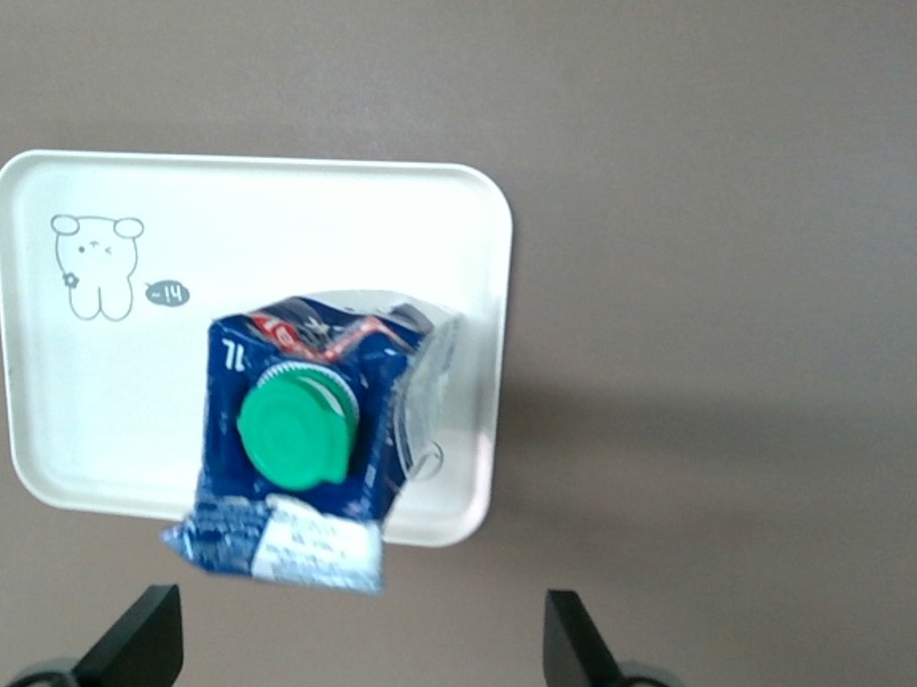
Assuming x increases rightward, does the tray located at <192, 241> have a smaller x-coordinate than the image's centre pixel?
yes
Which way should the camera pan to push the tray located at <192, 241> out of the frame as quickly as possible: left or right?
right
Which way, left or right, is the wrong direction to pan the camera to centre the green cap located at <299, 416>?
right
